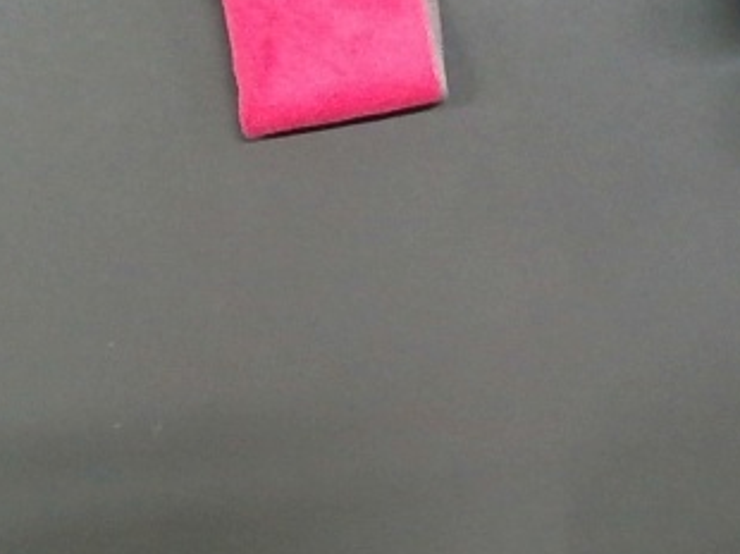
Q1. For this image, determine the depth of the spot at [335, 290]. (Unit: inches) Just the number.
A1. 22.4

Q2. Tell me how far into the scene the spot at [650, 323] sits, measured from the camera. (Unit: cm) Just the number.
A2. 56.6

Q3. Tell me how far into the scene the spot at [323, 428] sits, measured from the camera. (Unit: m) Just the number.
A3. 0.583

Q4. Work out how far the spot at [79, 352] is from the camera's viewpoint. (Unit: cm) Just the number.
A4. 58.0

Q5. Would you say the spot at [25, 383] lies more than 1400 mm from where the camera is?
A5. No

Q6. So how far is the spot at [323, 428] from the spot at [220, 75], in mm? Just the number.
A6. 226

